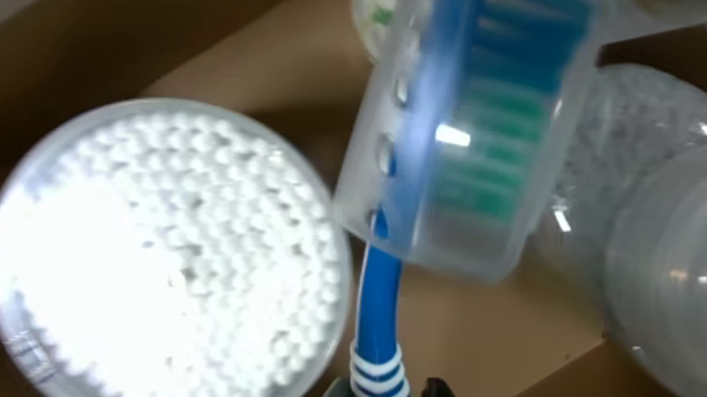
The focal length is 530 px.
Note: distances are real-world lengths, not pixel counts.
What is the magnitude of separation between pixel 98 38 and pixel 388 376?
0.112m

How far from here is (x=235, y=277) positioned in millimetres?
124

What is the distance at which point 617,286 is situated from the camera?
0.102 metres

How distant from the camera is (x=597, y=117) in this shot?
0.100 metres

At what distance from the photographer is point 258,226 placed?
0.402 feet

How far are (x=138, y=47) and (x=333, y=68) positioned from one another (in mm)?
67

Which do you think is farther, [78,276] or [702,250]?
[78,276]

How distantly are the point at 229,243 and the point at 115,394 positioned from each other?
0.044 m

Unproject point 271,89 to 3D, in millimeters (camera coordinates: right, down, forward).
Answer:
(-30, -40, 198)

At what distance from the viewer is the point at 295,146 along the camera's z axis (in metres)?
0.201

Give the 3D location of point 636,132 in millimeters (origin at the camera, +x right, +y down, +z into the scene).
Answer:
(55, -13, 98)

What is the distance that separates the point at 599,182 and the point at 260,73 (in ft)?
0.440

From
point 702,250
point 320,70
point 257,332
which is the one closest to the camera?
point 702,250

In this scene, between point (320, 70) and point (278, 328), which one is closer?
point (278, 328)

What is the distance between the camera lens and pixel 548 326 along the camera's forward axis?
210 mm

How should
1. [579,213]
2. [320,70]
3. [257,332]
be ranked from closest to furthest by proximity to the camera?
[579,213] < [257,332] < [320,70]

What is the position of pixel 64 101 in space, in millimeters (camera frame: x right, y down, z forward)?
(-86, -29, 164)

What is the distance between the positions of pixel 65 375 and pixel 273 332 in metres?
0.048

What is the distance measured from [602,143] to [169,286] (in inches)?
3.91

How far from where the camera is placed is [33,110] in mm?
157

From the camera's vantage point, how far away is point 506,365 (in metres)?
0.212

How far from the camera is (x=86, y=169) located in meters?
0.121

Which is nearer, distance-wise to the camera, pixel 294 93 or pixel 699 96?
pixel 699 96
